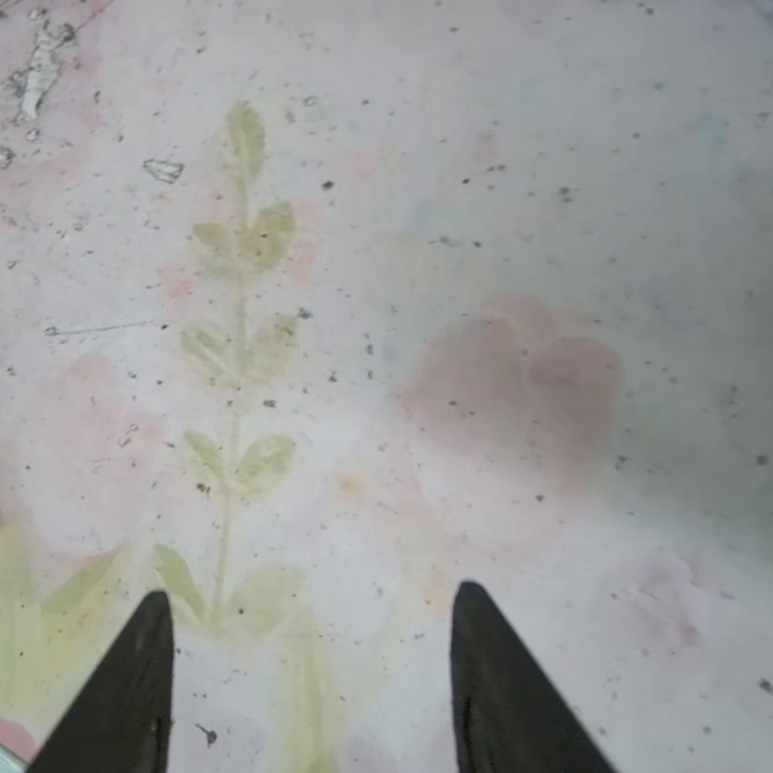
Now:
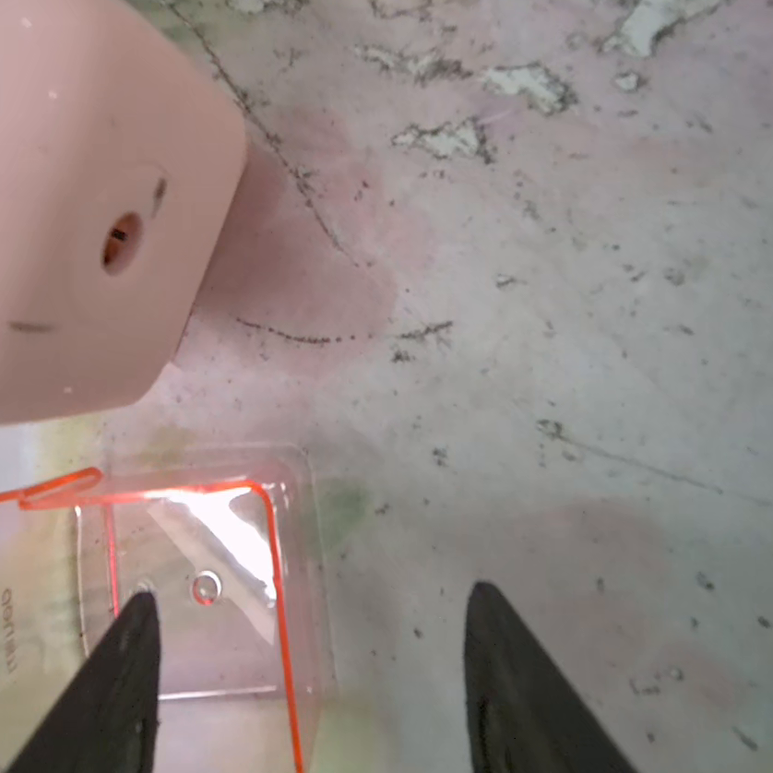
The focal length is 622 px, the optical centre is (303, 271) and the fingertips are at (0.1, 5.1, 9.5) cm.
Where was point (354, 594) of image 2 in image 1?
out of view
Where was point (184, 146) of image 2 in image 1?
out of view
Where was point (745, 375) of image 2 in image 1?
[119, 262]
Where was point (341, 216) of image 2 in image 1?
out of view
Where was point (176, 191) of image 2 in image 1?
out of view
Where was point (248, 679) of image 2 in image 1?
out of view
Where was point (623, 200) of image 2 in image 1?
[47, 198]
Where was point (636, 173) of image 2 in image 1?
[48, 181]
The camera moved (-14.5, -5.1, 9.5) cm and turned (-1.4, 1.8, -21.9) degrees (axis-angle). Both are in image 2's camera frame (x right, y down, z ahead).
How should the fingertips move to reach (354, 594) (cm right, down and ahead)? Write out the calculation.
Same point in image 1: out of view, so can't triangulate
Depth ≈ 12.9 cm
Right of the camera ≈ 1.1 cm
Down from the camera ≈ 6.3 cm
From the fingertips = (right, down, depth) - fingertips = (1.1, 6.3, 12.9) - (0.1, 5.1, 9.5) = (1.0, 1.2, 3.4) cm
Between the fingers? no
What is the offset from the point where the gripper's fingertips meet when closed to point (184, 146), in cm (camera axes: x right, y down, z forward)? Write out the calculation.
Same point in image 1: out of view, so can't triangulate
Depth ≈ 8.9 cm
Right of the camera = (x - centre x) · depth / focal length = (184 - 303) · 8.9 / 622 = -1.7 cm
Down from the camera = (y - centre y) · depth / focal length = (146 - 271) · 8.9 / 622 = -1.8 cm
From the fingertips = (right, down, depth) - fingertips = (-1.7, -1.8, 8.9) - (0.1, 5.1, 9.5) = (-1.8, -6.9, -0.6) cm
Between the fingers? no
